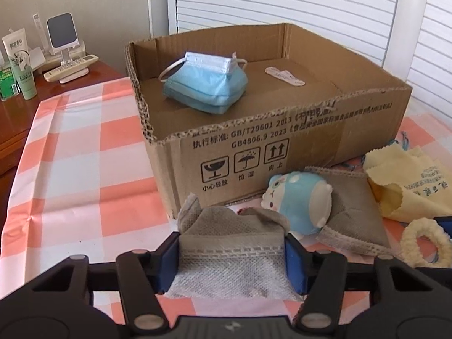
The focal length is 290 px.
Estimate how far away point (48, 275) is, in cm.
7.3
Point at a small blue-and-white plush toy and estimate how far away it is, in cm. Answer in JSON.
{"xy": [299, 201], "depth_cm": 18.0}
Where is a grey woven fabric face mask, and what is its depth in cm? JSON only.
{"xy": [232, 258], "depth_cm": 12.3}
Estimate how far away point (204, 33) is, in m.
0.361
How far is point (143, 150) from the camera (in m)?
0.276
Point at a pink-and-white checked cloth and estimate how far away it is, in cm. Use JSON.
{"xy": [83, 151], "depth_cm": 27.1}
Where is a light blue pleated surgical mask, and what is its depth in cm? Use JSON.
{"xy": [205, 85], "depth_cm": 27.4}
